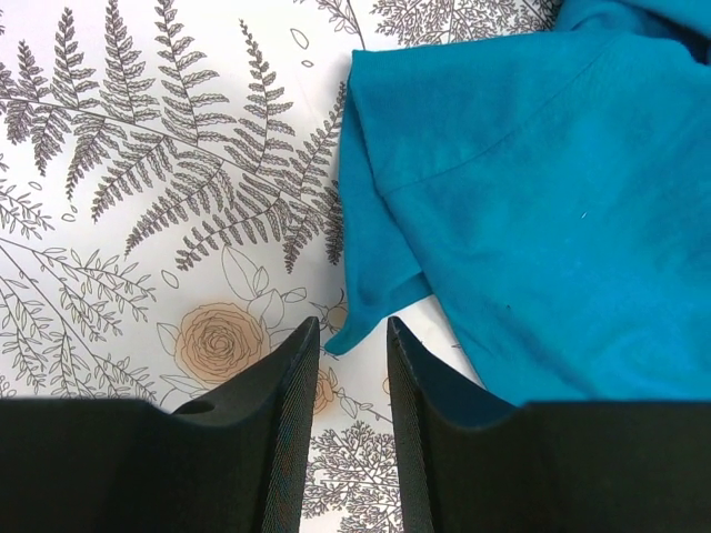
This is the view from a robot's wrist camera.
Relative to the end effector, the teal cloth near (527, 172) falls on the right.
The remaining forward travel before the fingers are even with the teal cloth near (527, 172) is 0.05 m.
